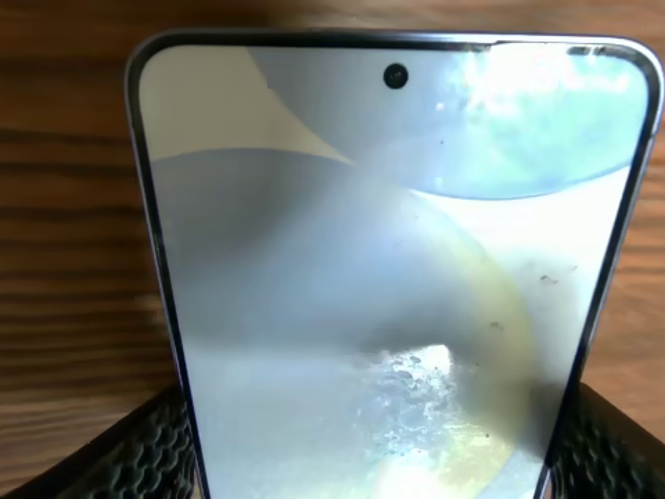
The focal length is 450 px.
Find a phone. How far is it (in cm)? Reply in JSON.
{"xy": [391, 173], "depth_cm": 6.4}
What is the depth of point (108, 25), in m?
0.064
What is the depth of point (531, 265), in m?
0.072
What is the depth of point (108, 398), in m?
0.092
